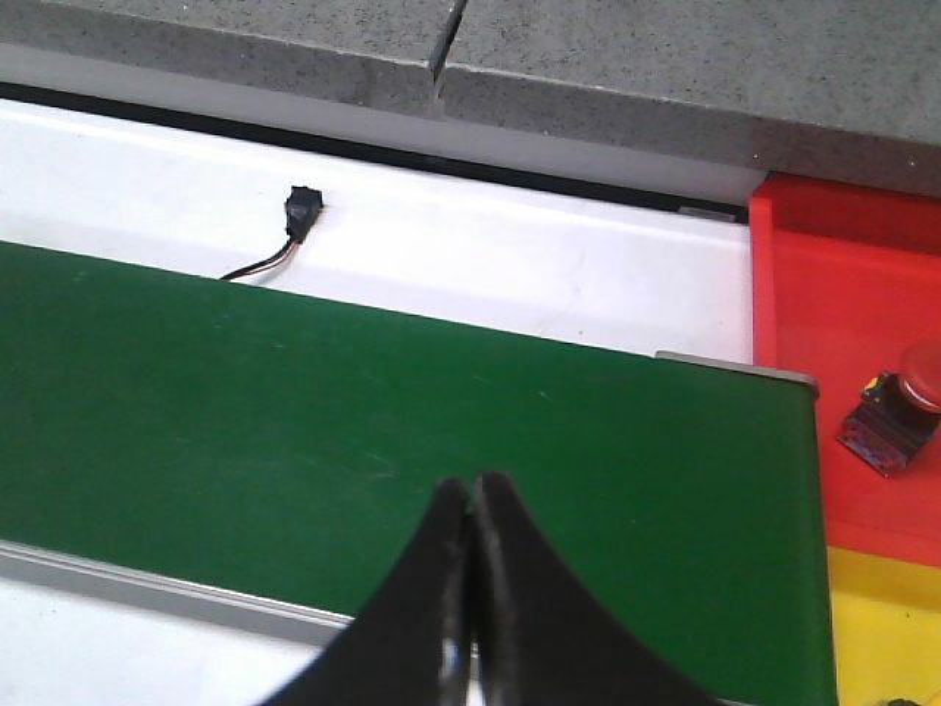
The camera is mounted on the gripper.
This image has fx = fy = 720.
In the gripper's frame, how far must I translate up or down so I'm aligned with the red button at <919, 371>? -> The gripper should go 68 millimetres down.
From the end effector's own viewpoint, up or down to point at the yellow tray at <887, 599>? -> Down, in the image.
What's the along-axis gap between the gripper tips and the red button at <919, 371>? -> 226 millimetres forward.
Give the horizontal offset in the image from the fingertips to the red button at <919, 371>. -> I'd say 213 millimetres right.
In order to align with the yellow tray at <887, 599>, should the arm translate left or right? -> right
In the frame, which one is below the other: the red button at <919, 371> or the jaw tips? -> The jaw tips appear below the red button at <919, 371> in the frame.
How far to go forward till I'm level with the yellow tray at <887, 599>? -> About 194 millimetres along the axis.
